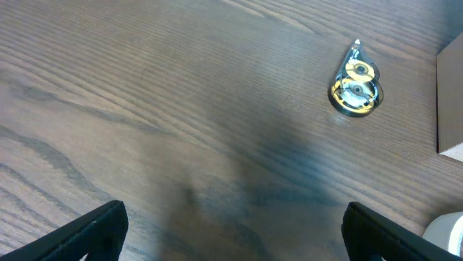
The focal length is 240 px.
Would nudging the white tape roll a little to the left in the camera's view make the gap between the white tape roll and the gripper larger or smaller? Return JSON. Answer: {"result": "smaller"}
A hand reaching in from which edge of the photo is more likely to knock the white tape roll, right or left? Return JSON. Answer: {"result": "right"}
